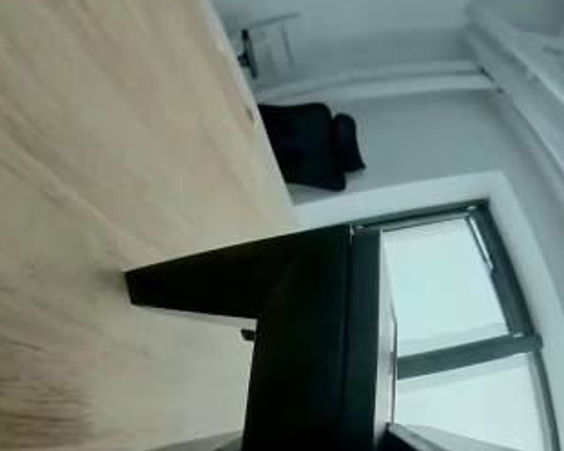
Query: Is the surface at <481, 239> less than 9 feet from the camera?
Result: Yep.
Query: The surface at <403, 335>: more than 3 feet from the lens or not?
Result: Yep.
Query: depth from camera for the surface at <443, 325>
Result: Approx. 4.2 feet.
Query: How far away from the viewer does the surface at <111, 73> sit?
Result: Approx. 0.4 feet.
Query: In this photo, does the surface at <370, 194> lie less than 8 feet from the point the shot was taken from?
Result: Yep.
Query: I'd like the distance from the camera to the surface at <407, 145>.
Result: Approx. 5.2 feet.
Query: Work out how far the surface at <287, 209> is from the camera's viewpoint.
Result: Approx. 1.8 feet.
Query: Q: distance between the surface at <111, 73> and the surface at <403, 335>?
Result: Approx. 5.1 feet.
